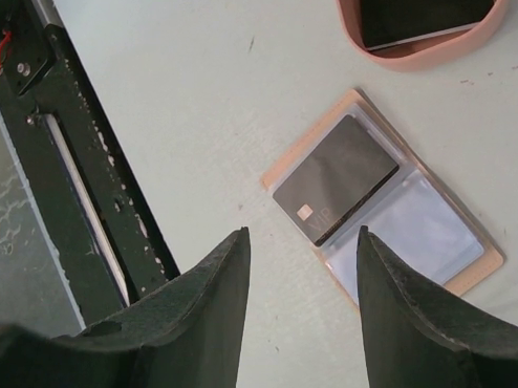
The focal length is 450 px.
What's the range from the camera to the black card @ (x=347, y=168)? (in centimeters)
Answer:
approximately 32.1 centimeters
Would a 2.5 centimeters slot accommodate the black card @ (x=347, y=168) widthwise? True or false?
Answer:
false
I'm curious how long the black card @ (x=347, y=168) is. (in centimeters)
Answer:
approximately 8.3 centimeters
